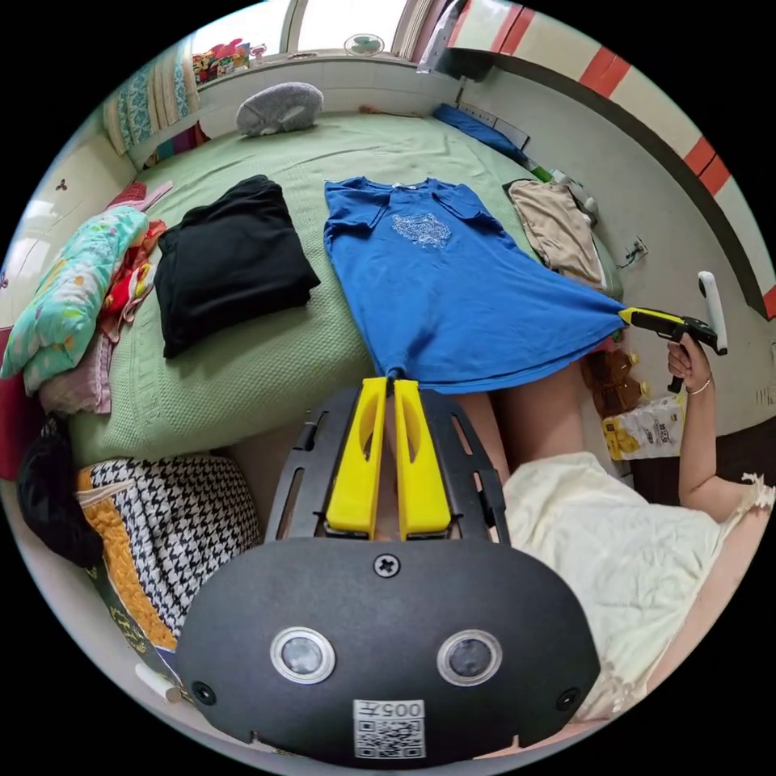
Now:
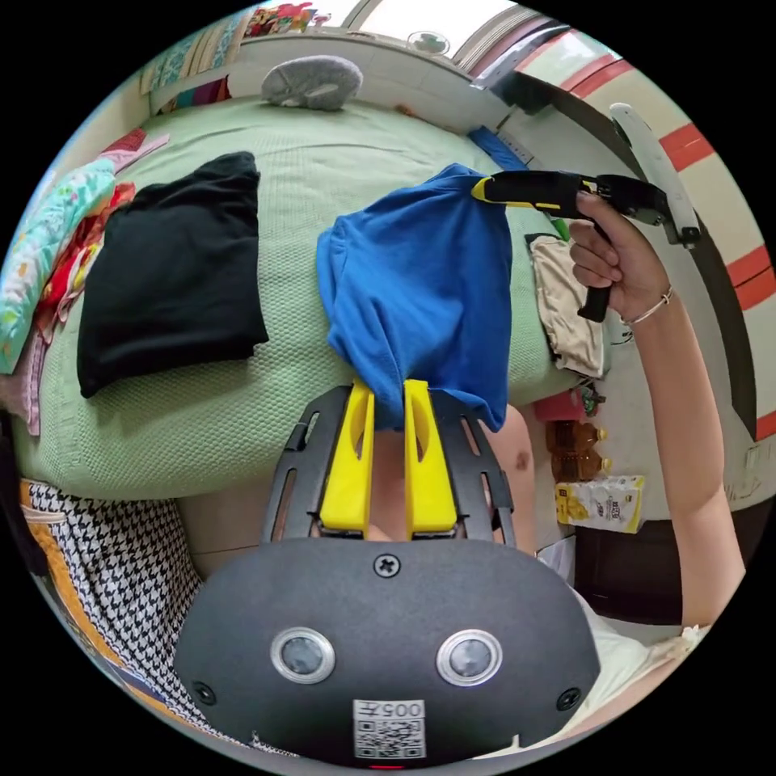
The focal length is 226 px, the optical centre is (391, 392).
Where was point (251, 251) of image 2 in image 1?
[293, 236]
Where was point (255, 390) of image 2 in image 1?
[315, 322]
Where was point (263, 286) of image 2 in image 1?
[307, 256]
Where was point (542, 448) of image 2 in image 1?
[581, 386]
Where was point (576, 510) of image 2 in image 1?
[627, 442]
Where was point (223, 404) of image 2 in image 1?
[292, 335]
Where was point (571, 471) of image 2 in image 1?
[614, 403]
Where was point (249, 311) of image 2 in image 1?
[303, 268]
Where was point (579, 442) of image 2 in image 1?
[614, 372]
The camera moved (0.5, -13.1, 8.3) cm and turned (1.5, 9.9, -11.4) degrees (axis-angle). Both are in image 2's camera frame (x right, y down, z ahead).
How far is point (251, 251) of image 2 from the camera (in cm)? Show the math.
Match in image 1: (293, 236)
Lens distortion: too large to triangulate
Estimated depth ≈ 21.9 cm
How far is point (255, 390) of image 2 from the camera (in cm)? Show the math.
Match in image 1: (315, 322)
Lens distortion: too large to triangulate
Estimated depth ≈ 24.3 cm
